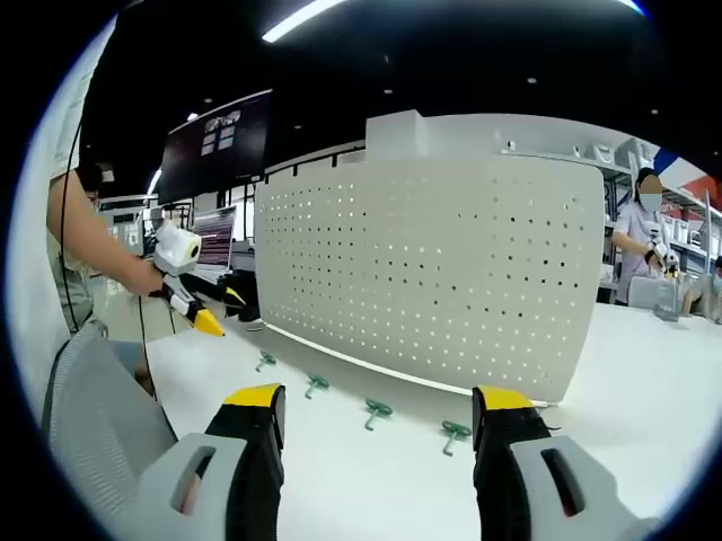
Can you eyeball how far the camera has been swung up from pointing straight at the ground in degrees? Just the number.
80
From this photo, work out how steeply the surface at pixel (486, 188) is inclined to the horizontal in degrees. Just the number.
90
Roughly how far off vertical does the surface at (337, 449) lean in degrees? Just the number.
90
